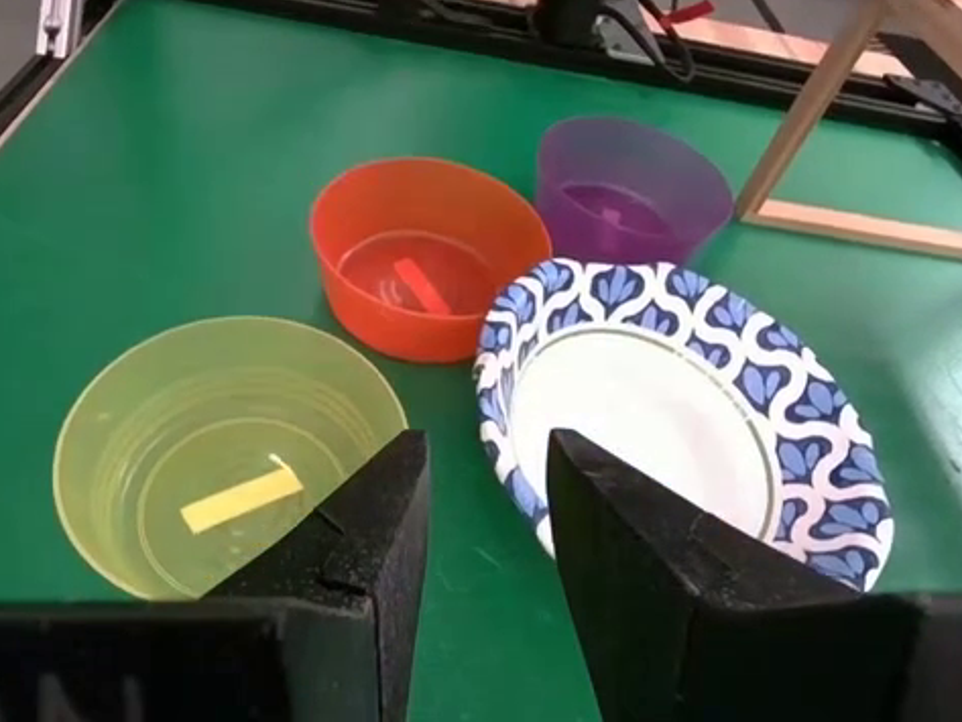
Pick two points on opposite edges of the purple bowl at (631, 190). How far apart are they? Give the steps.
Real span ≈ 11.7 cm
Opposite edges: (535, 190), (731, 190)
Span in pixels = 731 − 535 = 196 px
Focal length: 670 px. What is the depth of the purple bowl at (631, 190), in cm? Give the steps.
Depth = focal length × real span ÷ span in pixels = 670 × 11.7 ÷ 196 = 40.0 cm
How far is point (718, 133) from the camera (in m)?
0.532
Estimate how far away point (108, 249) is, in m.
0.338
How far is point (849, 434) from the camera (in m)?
0.289
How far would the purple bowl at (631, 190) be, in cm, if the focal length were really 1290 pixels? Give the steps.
Depth = focal length × real span ÷ span in pixels = 1290 × 11.7 ÷ 196 = 77.0 cm
